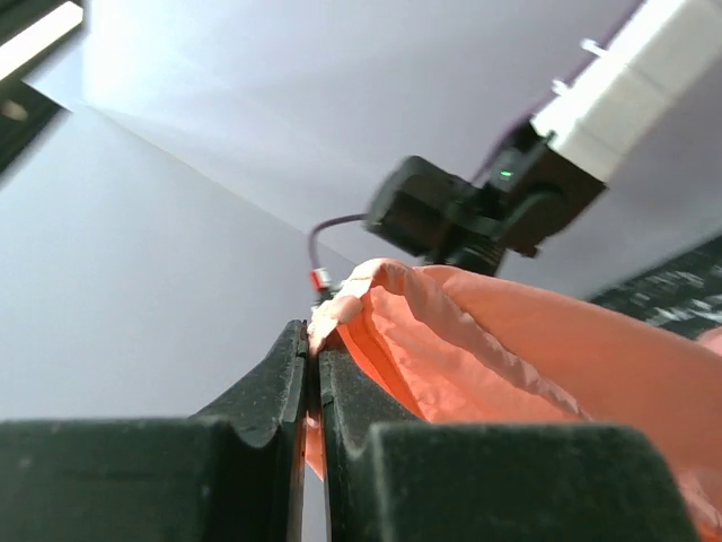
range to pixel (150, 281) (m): 0.841
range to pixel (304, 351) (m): 0.124
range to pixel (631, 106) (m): 0.335
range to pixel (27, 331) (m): 0.723
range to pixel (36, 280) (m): 0.756
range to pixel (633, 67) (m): 0.321
